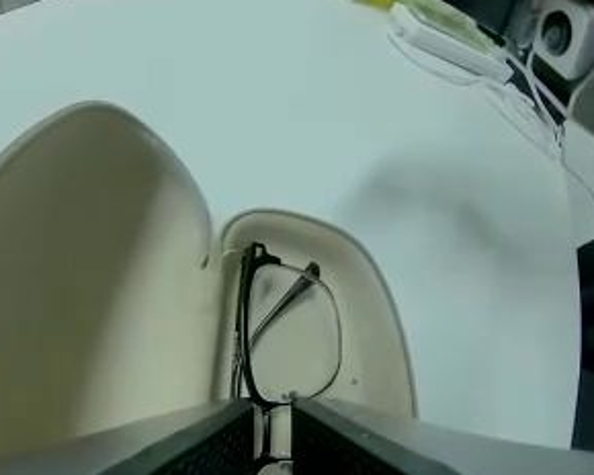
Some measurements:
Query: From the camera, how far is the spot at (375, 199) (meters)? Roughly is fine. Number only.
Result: 0.20
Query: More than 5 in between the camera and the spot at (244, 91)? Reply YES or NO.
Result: YES
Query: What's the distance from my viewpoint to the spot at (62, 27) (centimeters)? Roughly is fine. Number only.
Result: 19
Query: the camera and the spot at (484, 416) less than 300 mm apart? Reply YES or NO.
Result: YES
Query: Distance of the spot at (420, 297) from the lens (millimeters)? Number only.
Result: 176
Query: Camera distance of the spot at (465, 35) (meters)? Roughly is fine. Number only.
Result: 0.43
